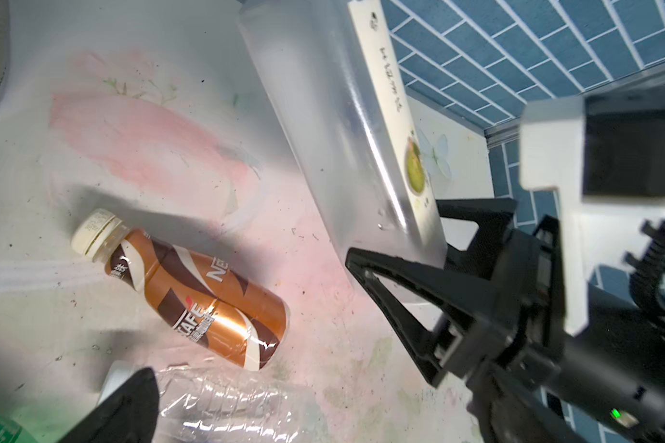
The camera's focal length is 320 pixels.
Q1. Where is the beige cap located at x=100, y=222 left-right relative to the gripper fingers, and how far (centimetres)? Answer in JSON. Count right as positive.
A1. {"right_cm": -14.9}

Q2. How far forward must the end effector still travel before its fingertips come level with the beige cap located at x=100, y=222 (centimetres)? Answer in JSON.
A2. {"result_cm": 13.6}

